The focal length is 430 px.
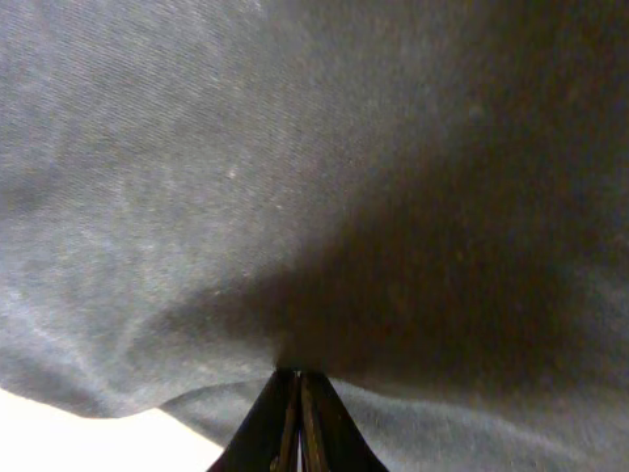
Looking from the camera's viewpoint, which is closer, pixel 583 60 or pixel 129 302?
pixel 583 60

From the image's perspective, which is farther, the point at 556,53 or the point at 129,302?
the point at 129,302

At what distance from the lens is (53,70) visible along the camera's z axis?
100 mm

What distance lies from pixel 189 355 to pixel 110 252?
3.6 centimetres

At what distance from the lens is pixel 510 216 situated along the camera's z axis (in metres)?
0.09

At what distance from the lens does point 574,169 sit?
0.282 feet

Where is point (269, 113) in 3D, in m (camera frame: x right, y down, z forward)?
(-0.010, -0.027, 0.092)

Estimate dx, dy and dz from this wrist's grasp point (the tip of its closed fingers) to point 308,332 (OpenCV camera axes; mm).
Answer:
(2, -10, 15)

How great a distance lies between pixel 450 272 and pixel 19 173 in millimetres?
114

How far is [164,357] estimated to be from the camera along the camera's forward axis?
0.397 ft

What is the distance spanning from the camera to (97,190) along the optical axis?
10.8 cm

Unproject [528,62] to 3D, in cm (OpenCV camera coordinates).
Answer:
(3.9, -3.2, 7.9)

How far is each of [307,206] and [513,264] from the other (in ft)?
0.15

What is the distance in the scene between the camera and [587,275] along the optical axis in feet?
0.30

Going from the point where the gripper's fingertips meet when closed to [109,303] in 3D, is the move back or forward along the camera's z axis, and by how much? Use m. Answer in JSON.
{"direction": "forward", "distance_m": 0.023}

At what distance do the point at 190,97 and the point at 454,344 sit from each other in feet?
0.28

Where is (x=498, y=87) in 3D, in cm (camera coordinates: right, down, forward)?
(3.5, -2.8, 8.2)

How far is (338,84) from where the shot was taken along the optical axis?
86 mm

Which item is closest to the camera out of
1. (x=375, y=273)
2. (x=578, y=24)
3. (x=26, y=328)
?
(x=578, y=24)

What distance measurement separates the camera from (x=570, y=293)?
0.09m

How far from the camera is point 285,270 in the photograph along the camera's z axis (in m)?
0.10

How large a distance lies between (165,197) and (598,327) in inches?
4.10

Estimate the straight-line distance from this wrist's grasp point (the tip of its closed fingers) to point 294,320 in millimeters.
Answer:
19

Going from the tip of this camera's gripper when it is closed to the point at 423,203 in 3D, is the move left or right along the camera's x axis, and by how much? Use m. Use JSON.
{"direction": "right", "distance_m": 0.028}

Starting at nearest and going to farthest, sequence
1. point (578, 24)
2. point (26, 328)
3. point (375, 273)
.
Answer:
point (578, 24), point (375, 273), point (26, 328)

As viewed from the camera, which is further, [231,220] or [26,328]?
[26,328]

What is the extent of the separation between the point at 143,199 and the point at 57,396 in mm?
82
